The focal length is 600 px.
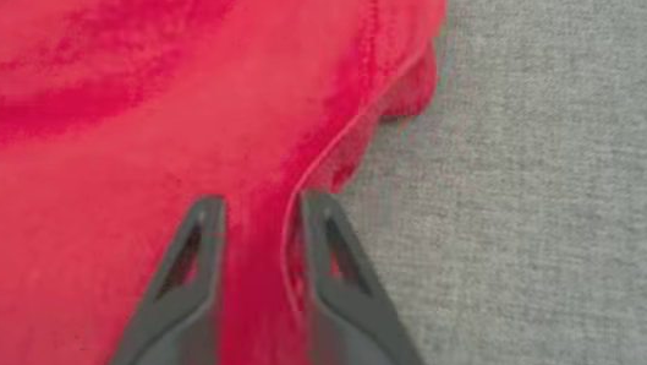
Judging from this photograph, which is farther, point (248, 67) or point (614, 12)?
point (614, 12)

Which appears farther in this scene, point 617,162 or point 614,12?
point 614,12

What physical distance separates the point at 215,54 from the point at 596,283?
100 mm

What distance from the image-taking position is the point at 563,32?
163mm

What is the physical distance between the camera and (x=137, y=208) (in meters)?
0.125

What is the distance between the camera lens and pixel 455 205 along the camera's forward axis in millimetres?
138

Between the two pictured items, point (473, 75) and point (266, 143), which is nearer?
point (266, 143)

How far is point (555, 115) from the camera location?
149mm

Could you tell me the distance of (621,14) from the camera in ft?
0.543

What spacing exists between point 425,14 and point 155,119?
0.072m

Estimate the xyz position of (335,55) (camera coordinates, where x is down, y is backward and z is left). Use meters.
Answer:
(-0.030, -0.144, -0.003)

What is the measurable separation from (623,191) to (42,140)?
13.4 cm

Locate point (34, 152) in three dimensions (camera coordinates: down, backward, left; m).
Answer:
(-0.007, -0.138, 0.069)

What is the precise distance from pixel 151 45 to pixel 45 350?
0.081 meters

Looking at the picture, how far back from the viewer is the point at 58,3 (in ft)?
0.486

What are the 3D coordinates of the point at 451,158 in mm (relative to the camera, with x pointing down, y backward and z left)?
(-6, -144, -29)

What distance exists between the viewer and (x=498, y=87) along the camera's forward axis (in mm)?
154

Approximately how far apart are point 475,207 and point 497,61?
43 mm

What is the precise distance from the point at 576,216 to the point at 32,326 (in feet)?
0.374

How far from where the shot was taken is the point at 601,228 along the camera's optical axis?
133 millimetres

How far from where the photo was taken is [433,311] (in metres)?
0.126
